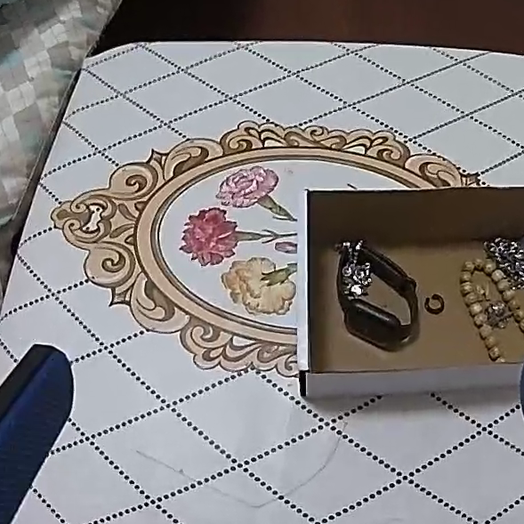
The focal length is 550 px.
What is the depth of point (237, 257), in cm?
40.2
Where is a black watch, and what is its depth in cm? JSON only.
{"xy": [374, 325], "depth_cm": 34.2}
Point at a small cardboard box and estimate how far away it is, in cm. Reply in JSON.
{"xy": [429, 232], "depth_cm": 39.0}
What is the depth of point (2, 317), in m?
0.374
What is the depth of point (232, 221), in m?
0.419
